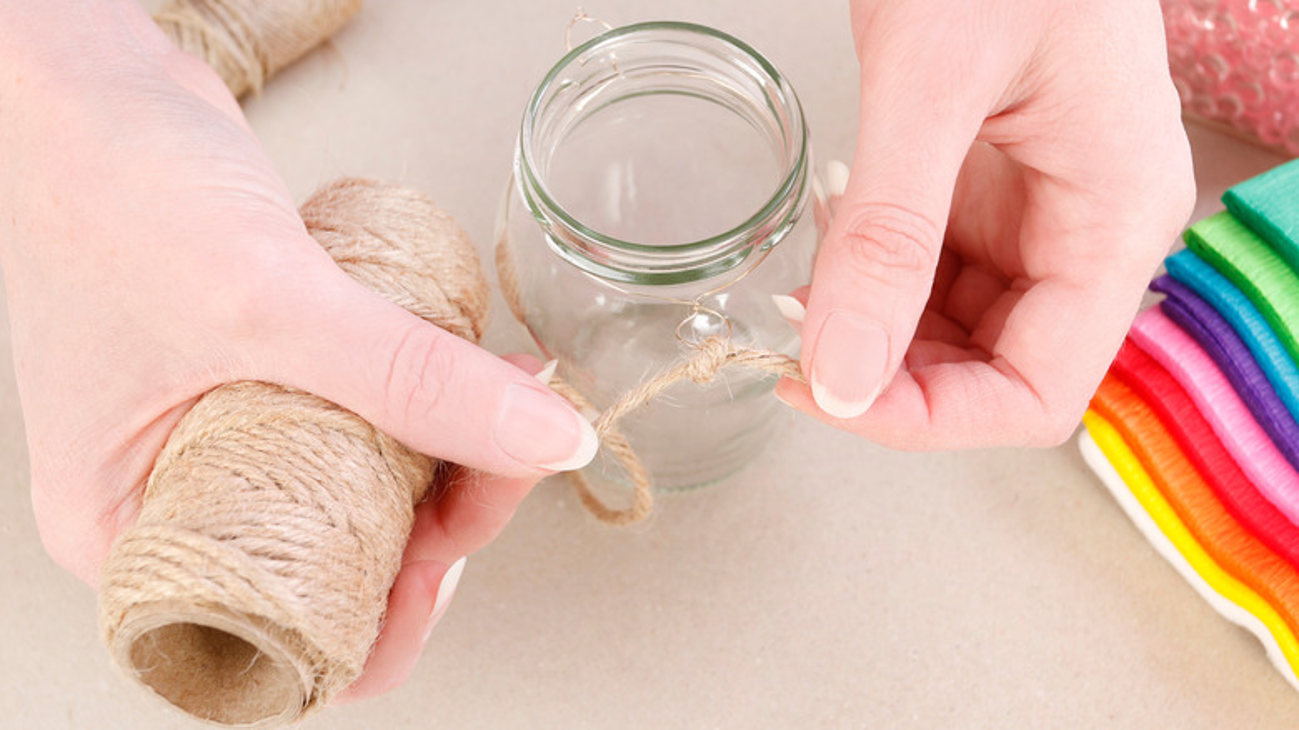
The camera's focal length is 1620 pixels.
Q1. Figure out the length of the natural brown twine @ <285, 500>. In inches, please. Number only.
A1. 4.3

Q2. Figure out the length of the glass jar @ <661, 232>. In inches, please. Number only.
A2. 4.1

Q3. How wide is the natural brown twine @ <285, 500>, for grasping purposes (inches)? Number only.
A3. 2.0

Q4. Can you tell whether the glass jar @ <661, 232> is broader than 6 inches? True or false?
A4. False

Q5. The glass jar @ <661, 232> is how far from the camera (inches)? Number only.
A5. 15.3

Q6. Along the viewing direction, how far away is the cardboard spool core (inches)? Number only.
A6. 12.7

